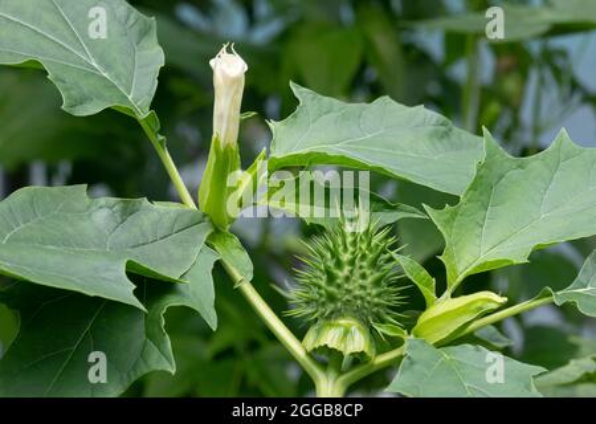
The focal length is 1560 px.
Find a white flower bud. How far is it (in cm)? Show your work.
Position in the image: (227, 93)
Opposite edges: (227, 44), (227, 143)
Size in the image = 143 - 44 = 99 px
Real size ≈ 3.6 cm
Depth = focal length * real size / size in the image = 1560 * 3.6 / 99 = 56.7 cm
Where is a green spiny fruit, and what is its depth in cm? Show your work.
Position in the image: (347, 288)
Opposite edges: (334, 349), (359, 220)
Size in the image = sqrt((359 - 334)^2 + (349 - 220)^2) = 131 px
Real size ≈ 4.8 cm
Depth = focal length * real size / size in the image = 1560 * 4.8 / 131 = 57.2 cm
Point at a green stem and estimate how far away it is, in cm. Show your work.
Position in the image: (237, 276)
Opposite edges: (139, 119), (319, 384)
Size in the image = sqrt((319 - 139)^2 + (384 - 119)^2) = 320 px
Real size ≈ 11.5 cm
Depth = focal length * real size / size in the image = 1560 * 11.5 / 320 = 56.1 cm
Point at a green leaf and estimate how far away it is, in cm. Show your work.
Position in the image: (375, 142)
Opposite edges: (272, 123), (481, 158)
Size in the image = sqrt((481 - 272)^2 + (158 - 123)^2) = 212 px
Real size ≈ 8.3 cm
Depth = focal length * real size / size in the image = 1560 * 8.3 / 212 = 61.1 cm
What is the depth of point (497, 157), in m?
0.58
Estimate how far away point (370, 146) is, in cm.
60.5
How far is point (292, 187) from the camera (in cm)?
59.6
